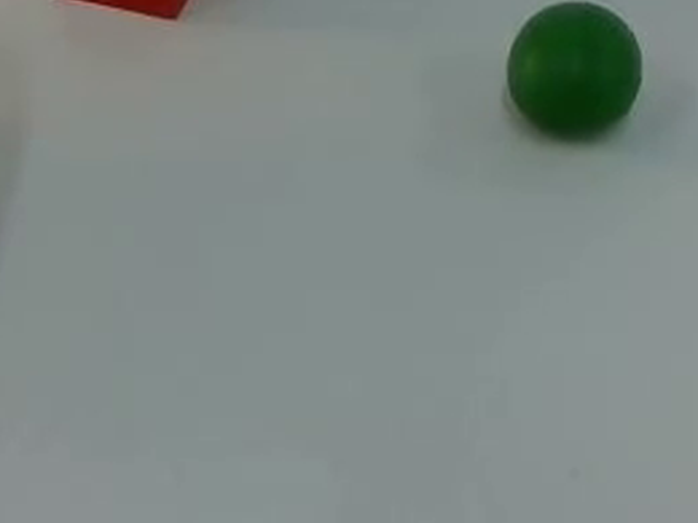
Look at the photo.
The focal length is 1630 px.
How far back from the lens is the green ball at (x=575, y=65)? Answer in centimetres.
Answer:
51.4cm
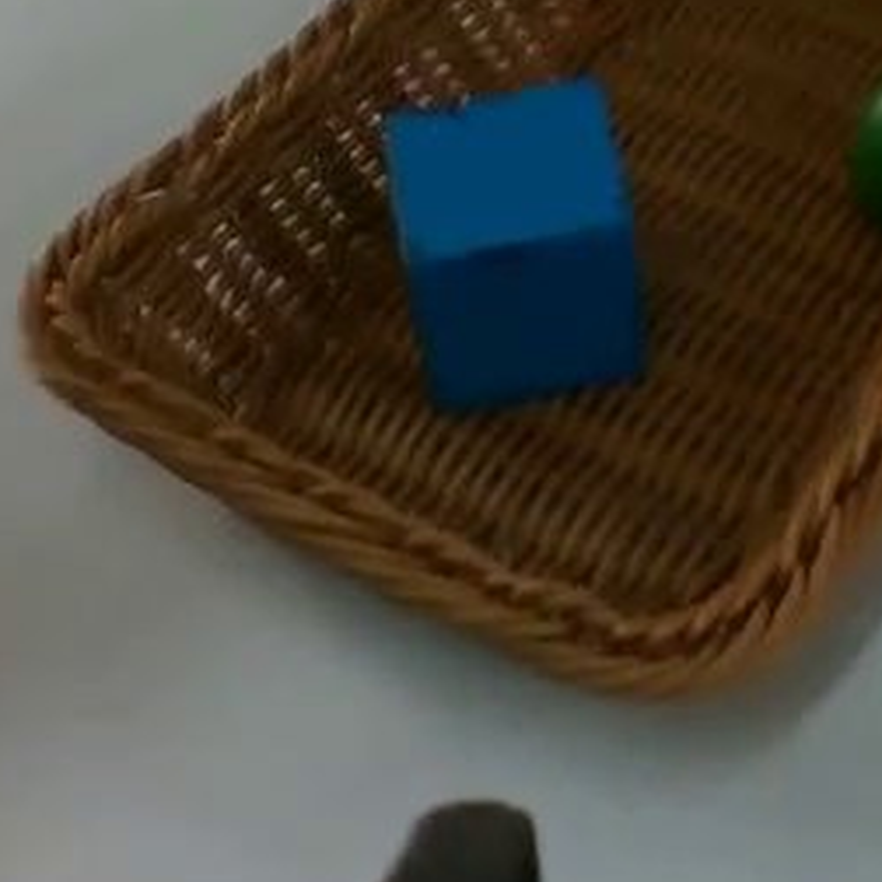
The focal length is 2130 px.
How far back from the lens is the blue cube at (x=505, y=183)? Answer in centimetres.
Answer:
46.6cm
